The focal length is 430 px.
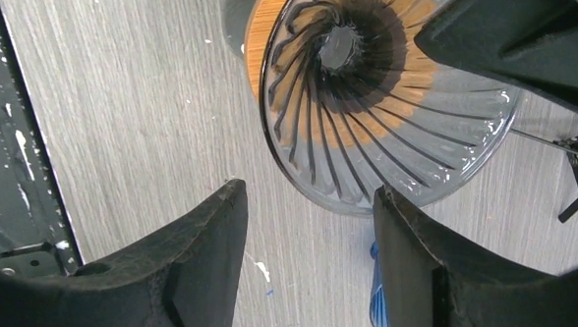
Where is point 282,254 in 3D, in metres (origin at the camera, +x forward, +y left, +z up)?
(0.425, 0.005, -0.089)

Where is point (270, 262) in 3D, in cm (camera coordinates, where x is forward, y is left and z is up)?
(42.5, 1.7, -9.7)

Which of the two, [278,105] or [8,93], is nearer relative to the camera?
[278,105]

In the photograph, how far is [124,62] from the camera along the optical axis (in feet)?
1.03

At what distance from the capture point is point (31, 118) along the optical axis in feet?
1.04

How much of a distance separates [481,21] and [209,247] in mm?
98

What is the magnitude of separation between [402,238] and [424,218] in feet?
0.04

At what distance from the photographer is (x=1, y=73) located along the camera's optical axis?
0.983 ft

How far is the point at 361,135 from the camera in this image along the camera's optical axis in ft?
0.65

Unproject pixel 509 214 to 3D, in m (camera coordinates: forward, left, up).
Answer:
(0.479, -0.256, -0.059)

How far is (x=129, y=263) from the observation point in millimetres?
81

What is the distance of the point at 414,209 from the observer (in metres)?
0.11

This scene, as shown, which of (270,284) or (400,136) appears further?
(270,284)

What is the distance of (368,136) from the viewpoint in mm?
198

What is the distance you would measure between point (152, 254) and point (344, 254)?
37.5 centimetres

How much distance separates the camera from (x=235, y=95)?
34.4 centimetres

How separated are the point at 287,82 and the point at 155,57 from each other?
0.19 metres

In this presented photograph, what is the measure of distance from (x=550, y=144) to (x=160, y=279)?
48.6cm

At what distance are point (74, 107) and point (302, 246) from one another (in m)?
0.24

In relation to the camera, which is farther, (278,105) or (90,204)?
(90,204)

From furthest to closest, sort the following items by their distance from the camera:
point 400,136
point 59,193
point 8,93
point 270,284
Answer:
point 270,284 → point 59,193 → point 8,93 → point 400,136

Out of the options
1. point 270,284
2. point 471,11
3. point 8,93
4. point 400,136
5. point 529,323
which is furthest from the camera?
point 270,284

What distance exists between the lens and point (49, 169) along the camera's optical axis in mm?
336
